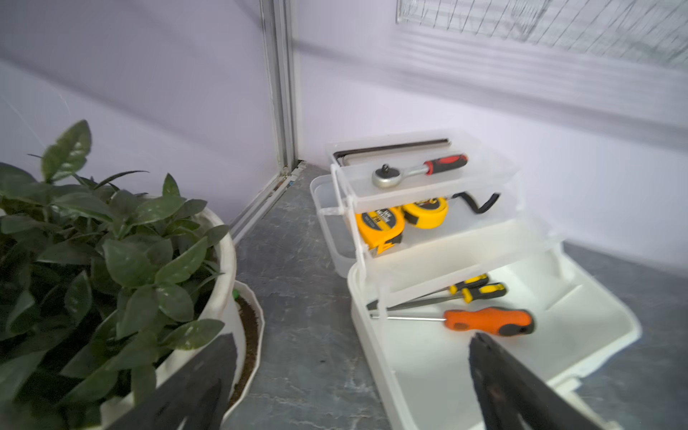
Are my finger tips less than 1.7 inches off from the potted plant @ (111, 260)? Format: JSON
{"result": false}
